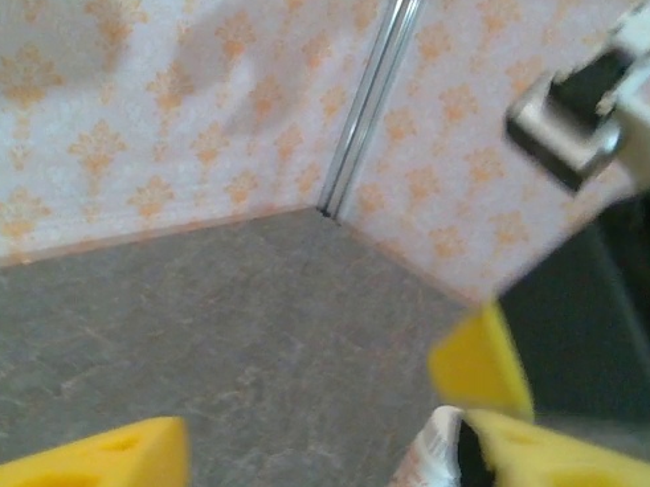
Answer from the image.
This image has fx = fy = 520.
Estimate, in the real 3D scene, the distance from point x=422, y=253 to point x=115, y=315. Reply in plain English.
Roughly 48.7 cm.
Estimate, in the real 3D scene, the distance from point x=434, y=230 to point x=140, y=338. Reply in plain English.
Roughly 48.2 cm.
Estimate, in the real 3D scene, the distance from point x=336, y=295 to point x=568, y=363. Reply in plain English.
Roughly 45.6 cm.
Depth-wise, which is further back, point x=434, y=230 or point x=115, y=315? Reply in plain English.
Point x=434, y=230 is the more distant one.
